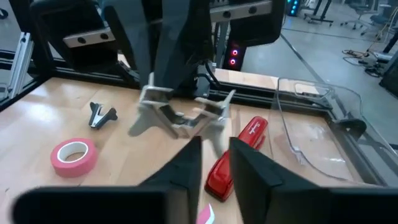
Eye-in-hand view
Operator: How far are the red stapler at (220, 176) and the surface at (290, 52) from each other?
A) 1740 mm
B) 856 mm
C) 3538 mm
Robot: C) 3538 mm
Operator: Compare the depth of the surface at (340, 83) and the red stapler at (220, 176). Which is farther?
A) the surface at (340, 83)
B) the red stapler at (220, 176)
Robot: A) the surface at (340, 83)
Operator: Is the surface at (216, 90) less than 230 mm from the camera?
A) No
B) Yes
Robot: A) No
Operator: How far off is the surface at (117, 178) from whoever took this picture?
A) 161 mm
B) 313 mm
C) 606 mm
D) 1175 mm
Robot: B) 313 mm
Operator: Distance from the surface at (178, 16) to the surface at (117, 178)?
A) 46 mm
B) 150 mm
C) 271 mm
D) 83 mm
Robot: C) 271 mm
Operator: Looking at this photo, what's the depth of the surface at (178, 16)?
A) 253 mm
B) 132 mm
Robot: B) 132 mm
